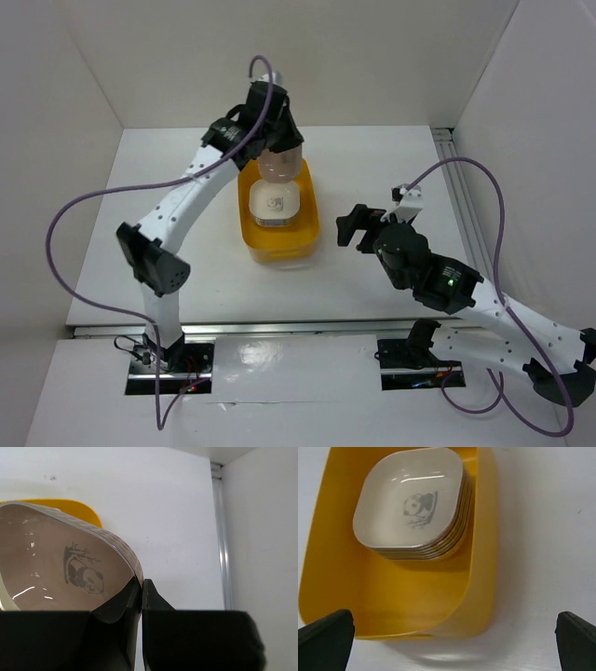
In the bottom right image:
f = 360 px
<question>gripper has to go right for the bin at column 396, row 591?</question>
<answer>No</answer>
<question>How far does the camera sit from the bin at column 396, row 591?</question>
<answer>482 millimeters</answer>
